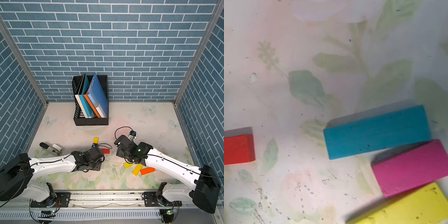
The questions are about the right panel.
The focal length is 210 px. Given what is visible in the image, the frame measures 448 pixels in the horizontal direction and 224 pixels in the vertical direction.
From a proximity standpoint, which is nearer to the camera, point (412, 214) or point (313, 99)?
point (412, 214)

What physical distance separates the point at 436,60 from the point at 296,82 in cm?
13.3

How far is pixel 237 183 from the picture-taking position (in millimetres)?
225

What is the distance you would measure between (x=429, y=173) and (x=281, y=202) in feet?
0.478

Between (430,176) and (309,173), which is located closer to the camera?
(430,176)

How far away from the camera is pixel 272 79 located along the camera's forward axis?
23.0 centimetres

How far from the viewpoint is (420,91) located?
0.218 meters

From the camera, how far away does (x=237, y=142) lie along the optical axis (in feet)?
0.699

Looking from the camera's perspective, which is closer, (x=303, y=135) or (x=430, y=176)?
(x=430, y=176)

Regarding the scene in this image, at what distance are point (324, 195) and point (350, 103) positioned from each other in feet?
0.304

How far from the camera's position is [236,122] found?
230 mm

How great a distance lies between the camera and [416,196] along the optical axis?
0.648ft

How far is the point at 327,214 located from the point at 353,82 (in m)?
0.129

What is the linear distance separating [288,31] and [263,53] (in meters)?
0.037

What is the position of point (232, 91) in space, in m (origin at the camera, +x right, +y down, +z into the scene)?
(-0.125, -0.024, 0.234)

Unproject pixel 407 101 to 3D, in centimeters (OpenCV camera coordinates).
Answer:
(6.4, -0.8, 21.8)

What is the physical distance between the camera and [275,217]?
0.717ft

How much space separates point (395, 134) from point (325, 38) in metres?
0.115

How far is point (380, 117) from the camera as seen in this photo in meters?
0.204

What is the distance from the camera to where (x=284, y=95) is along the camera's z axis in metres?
0.228

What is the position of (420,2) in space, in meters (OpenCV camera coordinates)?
(0.075, -0.096, 0.224)
